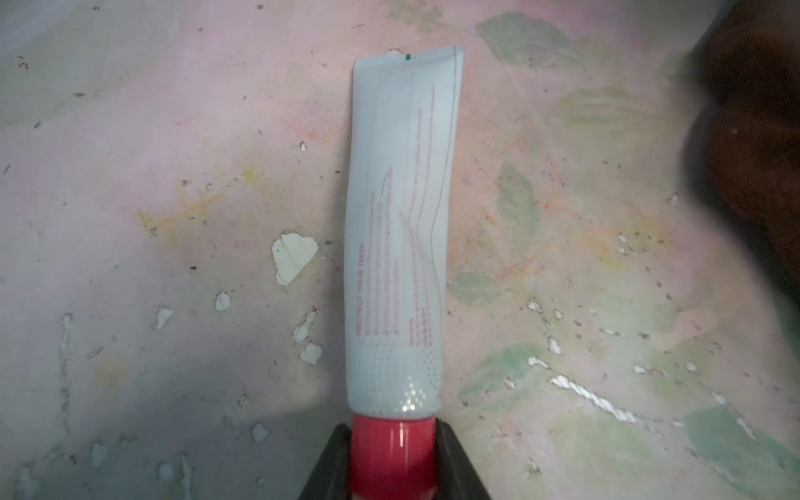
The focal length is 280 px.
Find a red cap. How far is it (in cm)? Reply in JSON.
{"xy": [393, 446], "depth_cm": 7.2}
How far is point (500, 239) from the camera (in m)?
0.113
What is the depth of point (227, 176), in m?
0.118
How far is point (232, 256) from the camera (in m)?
0.110
